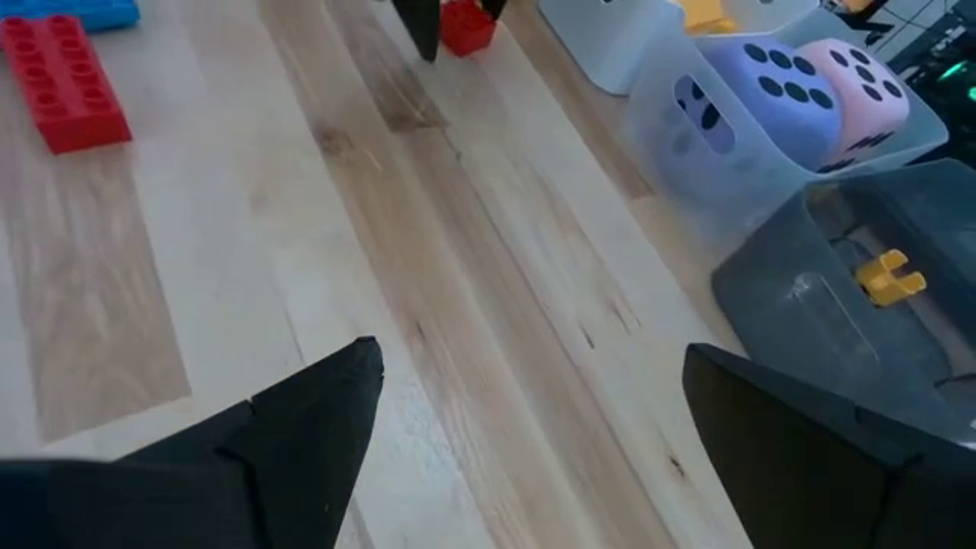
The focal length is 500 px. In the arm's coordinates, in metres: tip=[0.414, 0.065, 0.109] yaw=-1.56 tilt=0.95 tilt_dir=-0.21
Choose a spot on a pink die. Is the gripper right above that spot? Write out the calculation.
Pink die: at (870, 89)
Going straight down, the gripper lands at: (429, 467)
Error right in the image ≈ 0.269 m
Error up in the image ≈ 0.240 m
Image right, in the arm's axes = (cos(yaw), sin(yaw)) = (cos(-1.56), sin(-1.56)) = (0.011, -1.000)
Image up, in the arm's axes = (-sin(yaw), cos(yaw)) = (1.000, 0.011)
Move = error right × image right + error up × image up = 0.269 × (0.011, -1.000) + 0.240 × (1.000, 0.011) = (0.243, -0.266) m
Target = tip + move = (0.414, 0.065) + (0.243, -0.266) = (0.657, -0.201) m
Length of the move = √(0.243² + (-0.266)²) = 0.360 m
Lined up (within 0.02 m)? 0.360 ≥ 0.02, so no
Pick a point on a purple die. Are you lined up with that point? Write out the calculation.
Purple die: at (787, 96)
Going straight down, the gripper lands at: (429, 467)
Error right in the image ≈ 0.181 m
Error up in the image ≈ 0.198 m
Image right, in the arm's axes = (cos(yaw), sin(yaw)) = (cos(-1.56), sin(-1.56)) = (0.011, -1.000)
Image up, in the arm's axes = (-sin(yaw), cos(yaw)) = (1.000, 0.011)
Move = error right × image right + error up × image up = 0.181 × (0.011, -1.000) + 0.198 × (1.000, 0.011) = (0.200, -0.179) m
Target = tip + move = (0.414, 0.065) + (0.200, -0.179) = (0.614, -0.114) m
Length of the move = √(0.200² + (-0.179)²) = 0.268 m
Lined up (within 0.02 m)? 0.268 ≥ 0.02, so no
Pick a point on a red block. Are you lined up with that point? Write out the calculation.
Red block: at (55, 67)
Going straight down, the gripper lands at: (429, 467)
Error right in the image ≈ -0.187 m
Error up in the image ≈ 0.156 m
Image right, in the arm's axes = (cos(yaw), sin(yaw)) = (cos(-1.56), sin(-1.56)) = (0.011, -1.000)
Image up, in the arm's axes = (-sin(yaw), cos(yaw)) = (1.000, 0.011)
Move = error right × image right + error up × image up = -0.187 × (0.011, -1.000) + 0.156 × (1.000, 0.011) = (0.154, 0.189) m
Target = tip + move = (0.414, 0.065) + (0.154, 0.189) = (0.568, 0.254) m
Length of the move = √(0.154² + 0.189²) = 0.244 m
Lined up (within 0.02 m)? 0.244 ≥ 0.02, so no
